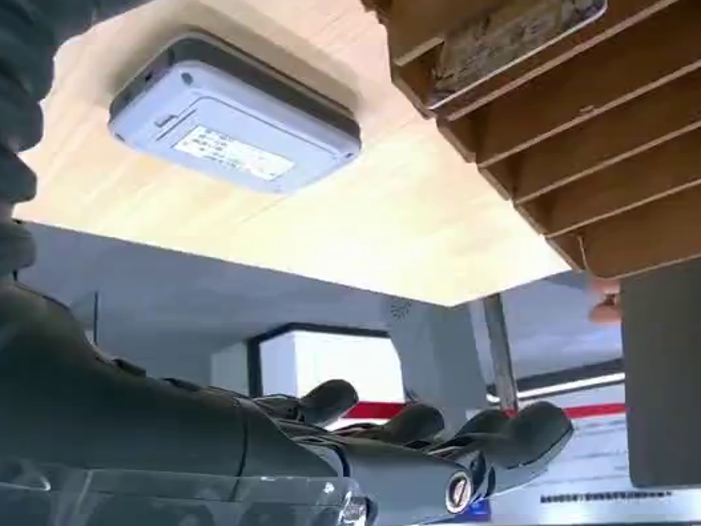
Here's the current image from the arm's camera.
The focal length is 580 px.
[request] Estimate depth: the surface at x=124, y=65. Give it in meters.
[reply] 0.305
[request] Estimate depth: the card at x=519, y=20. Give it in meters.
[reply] 0.152
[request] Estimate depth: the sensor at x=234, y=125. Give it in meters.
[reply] 0.311
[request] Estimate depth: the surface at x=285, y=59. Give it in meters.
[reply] 0.308
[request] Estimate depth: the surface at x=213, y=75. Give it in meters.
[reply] 0.281
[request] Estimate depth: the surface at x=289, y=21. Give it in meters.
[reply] 0.286
